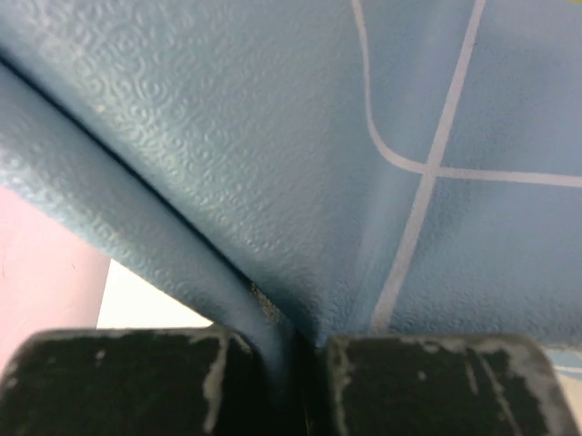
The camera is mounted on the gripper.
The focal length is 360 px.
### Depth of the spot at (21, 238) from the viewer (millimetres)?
600 millimetres

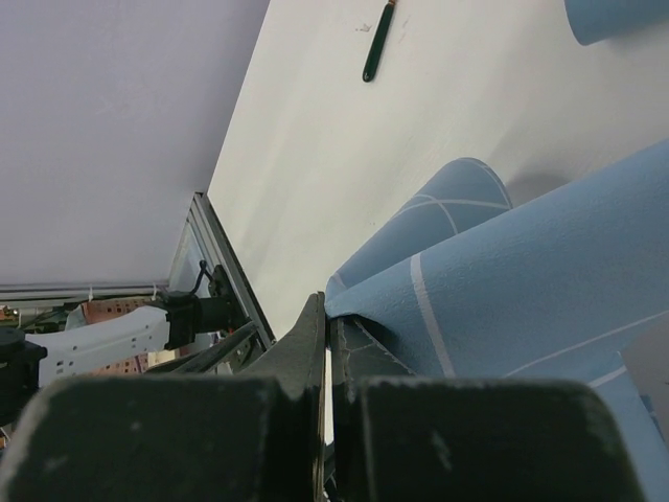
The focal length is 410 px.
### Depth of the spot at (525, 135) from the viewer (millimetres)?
329 millimetres

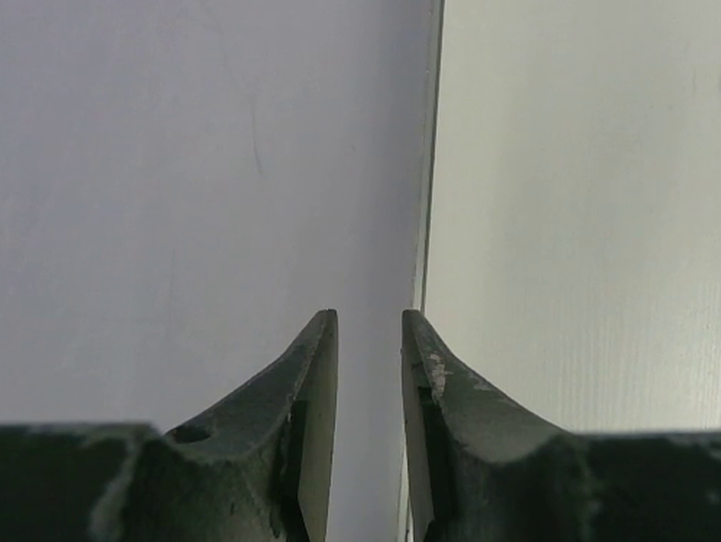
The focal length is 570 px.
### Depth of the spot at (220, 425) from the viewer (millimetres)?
78 millimetres

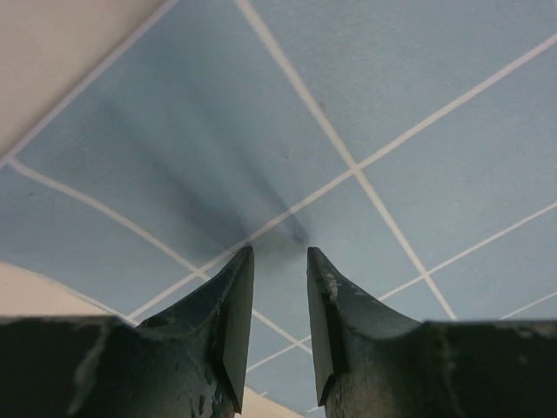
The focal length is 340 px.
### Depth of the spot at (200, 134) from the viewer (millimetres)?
113 millimetres

